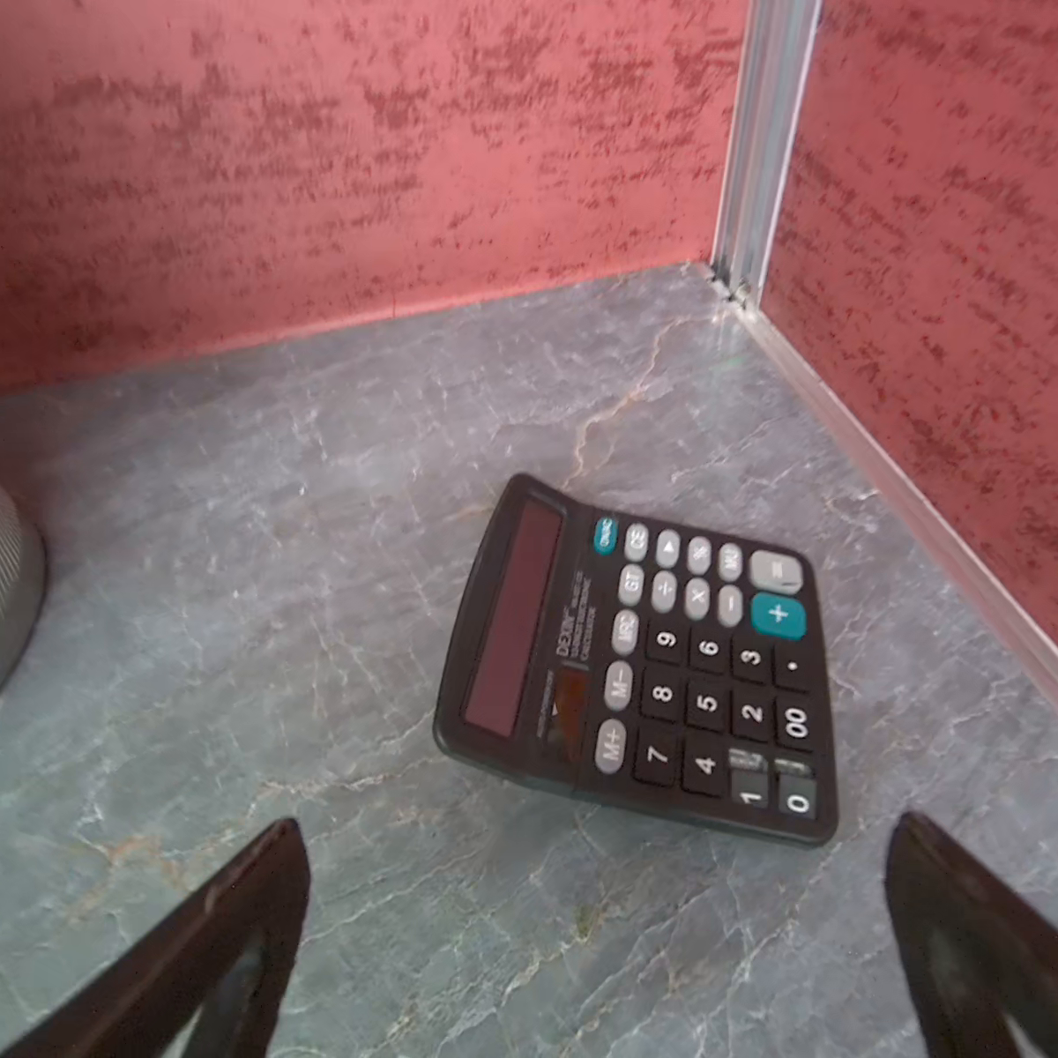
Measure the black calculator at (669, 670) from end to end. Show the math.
Real size ≈ 14.6 cm
Endpoints: (459, 611), (830, 715)
Size in the image = √((830 - 459)² + (715 - 611)²) = 385 px
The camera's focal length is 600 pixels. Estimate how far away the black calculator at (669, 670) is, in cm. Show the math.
Distance = focal length · real size / size in the image = 600 · 14.6 / 385 = 22.8 cm
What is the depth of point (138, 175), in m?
0.340
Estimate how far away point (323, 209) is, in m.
0.382
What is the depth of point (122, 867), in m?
0.209
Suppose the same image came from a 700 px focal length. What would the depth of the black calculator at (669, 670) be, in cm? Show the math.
Distance = focal length · real size / size in the image = 700 · 14.6 / 385 = 26.5 cm
